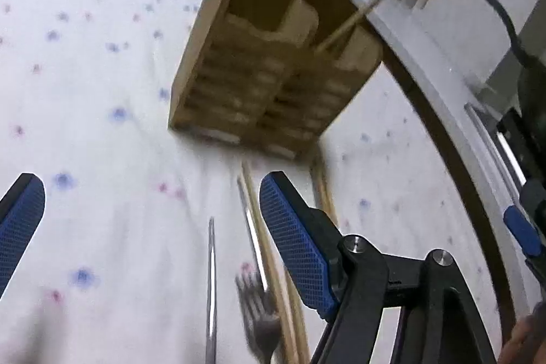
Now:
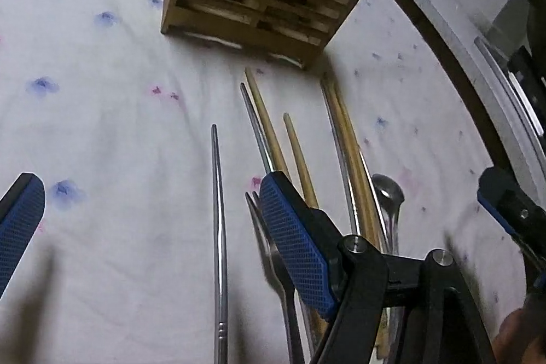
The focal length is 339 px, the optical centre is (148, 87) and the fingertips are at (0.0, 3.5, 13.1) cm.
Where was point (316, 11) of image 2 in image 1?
[310, 112]
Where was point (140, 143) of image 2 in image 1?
[147, 237]
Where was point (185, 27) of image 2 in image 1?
[190, 123]
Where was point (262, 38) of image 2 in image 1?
[259, 135]
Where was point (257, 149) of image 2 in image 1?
[248, 238]
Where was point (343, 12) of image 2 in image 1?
[335, 110]
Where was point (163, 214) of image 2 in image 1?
[164, 298]
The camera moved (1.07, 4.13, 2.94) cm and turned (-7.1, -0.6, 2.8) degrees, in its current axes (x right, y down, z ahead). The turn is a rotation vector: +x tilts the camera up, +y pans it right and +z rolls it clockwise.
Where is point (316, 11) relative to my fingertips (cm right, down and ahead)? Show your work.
Match in image 1: (310, 112)
Lens distortion: too large to triangulate
Depth by eye ≈ 23.7 cm
Right of the camera ≈ 13.1 cm
Down from the camera ≈ -5.9 cm
From the fingertips = (right, down, depth) − fingertips = (13.1, -5.9, 23.7) − (0.0, 3.5, 13.1) = (13.1, -9.4, 10.6) cm
Between the fingers? no
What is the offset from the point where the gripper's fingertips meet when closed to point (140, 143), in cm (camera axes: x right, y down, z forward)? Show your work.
Match in image 1: (147, 237)
Lens distortion: too large to triangulate
Depth by eye ≈ 19.4 cm
Right of the camera = (x − centre x) × depth / focal length = (140 − 148) × 19.4 / 339 = -0.5 cm
Down from the camera = (y − centre y) × depth / focal length = (143 − 87) × 19.4 / 339 = 3.2 cm
From the fingertips = (right, down, depth) − fingertips = (-0.5, 3.2, 19.4) − (0.0, 3.5, 13.1) = (-0.5, -0.3, 6.3) cm
Between the fingers? no
